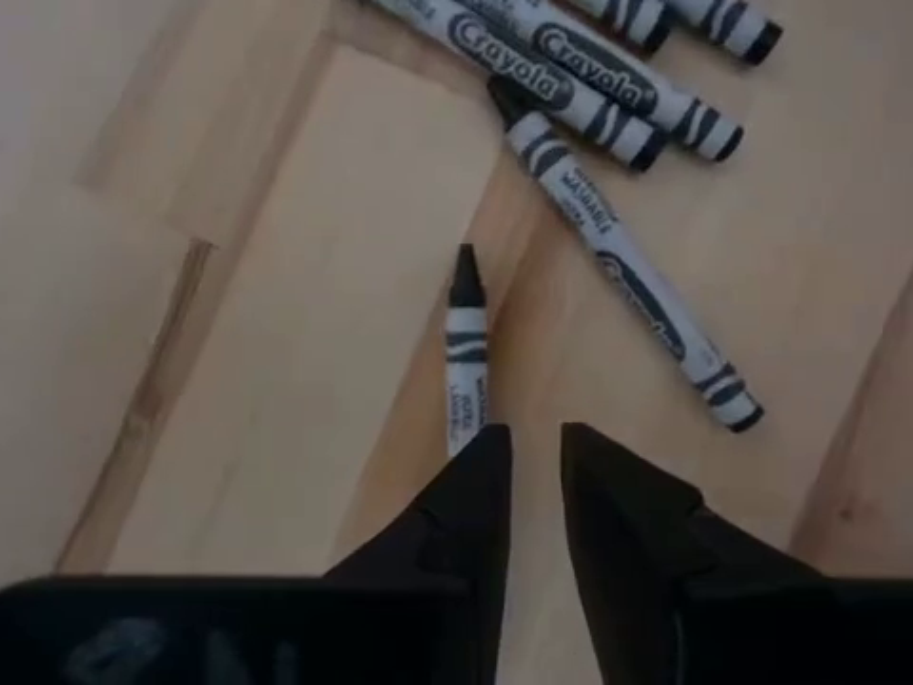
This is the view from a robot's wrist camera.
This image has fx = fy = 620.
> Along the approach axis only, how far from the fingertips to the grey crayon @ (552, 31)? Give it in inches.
1.8
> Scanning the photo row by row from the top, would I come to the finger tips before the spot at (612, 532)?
yes
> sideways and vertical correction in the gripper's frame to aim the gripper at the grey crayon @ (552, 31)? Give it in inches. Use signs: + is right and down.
0.1, -2.9
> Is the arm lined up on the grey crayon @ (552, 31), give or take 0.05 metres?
no
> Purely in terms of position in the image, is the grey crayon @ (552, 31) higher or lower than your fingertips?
higher
